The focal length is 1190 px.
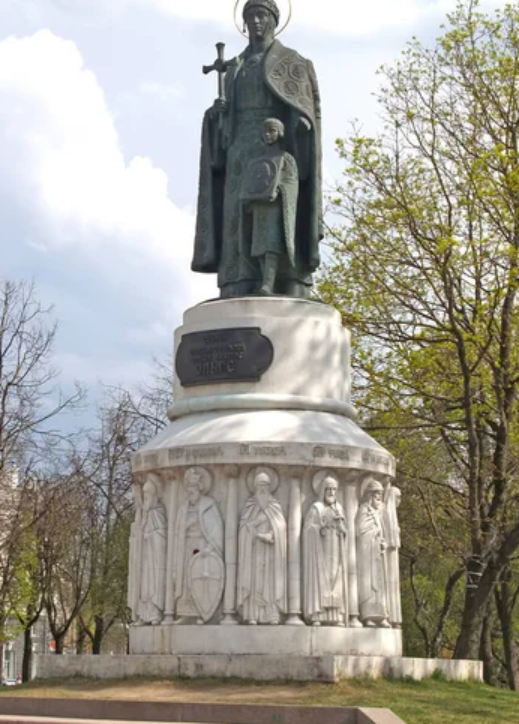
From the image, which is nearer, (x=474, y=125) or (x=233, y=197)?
(x=233, y=197)

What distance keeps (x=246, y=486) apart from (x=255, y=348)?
83.5 inches

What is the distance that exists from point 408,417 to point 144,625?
33.6ft

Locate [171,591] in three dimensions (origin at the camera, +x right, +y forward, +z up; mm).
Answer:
(-1129, 15287, -2953)

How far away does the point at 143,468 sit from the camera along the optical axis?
16.0 meters

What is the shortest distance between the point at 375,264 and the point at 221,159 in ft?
21.5

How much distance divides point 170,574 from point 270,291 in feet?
14.7

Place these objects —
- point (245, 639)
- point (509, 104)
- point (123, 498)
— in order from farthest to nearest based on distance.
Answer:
point (123, 498), point (509, 104), point (245, 639)

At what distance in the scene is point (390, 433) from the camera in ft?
80.9

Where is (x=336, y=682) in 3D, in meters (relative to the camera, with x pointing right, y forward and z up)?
(0.89, 13.67, -3.70)

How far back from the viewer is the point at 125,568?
36602 mm

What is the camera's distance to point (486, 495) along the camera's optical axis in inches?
1026

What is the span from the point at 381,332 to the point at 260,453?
9.90 metres

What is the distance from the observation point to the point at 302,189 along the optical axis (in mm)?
18272

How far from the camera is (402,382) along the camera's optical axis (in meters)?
24.1

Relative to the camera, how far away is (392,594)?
53.1 feet

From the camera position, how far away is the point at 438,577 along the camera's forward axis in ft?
125

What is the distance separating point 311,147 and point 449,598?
17853 millimetres

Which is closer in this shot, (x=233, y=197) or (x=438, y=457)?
(x=233, y=197)

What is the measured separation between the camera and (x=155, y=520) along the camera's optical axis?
15685 mm

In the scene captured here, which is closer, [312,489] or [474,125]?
[312,489]

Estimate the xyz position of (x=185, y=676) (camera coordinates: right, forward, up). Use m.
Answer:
(-0.89, 14.29, -3.79)

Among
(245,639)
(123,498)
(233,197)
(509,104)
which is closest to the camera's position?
(245,639)
